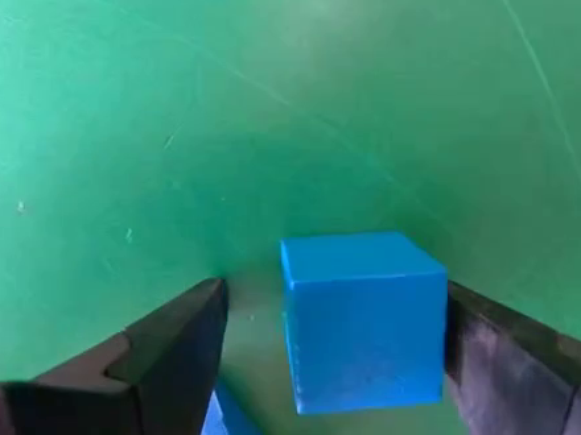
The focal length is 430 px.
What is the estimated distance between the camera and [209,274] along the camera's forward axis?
0.104 meters

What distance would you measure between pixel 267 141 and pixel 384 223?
0.115ft

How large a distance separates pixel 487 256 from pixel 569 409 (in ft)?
0.182

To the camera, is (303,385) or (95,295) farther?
(95,295)

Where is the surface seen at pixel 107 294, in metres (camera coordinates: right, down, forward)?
(-0.044, 0.019, 0.103)

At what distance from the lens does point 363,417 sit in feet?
0.392

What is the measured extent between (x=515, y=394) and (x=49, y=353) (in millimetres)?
104

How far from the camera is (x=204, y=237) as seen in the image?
102 millimetres

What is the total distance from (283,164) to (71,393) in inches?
2.63

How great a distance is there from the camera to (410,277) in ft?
0.261

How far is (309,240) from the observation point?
10.2 cm

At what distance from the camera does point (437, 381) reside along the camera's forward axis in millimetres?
85

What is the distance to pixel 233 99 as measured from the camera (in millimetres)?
95

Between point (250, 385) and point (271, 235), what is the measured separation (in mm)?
42

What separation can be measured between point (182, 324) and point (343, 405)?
3.6cm

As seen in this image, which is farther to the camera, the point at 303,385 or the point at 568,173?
the point at 568,173

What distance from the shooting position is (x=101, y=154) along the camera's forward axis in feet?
0.311

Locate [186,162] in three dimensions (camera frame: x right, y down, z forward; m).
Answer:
(-0.024, -0.012, 0.097)

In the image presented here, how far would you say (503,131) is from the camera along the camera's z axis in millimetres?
103

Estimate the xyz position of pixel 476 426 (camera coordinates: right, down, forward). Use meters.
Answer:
(0.037, 0.042, 0.084)
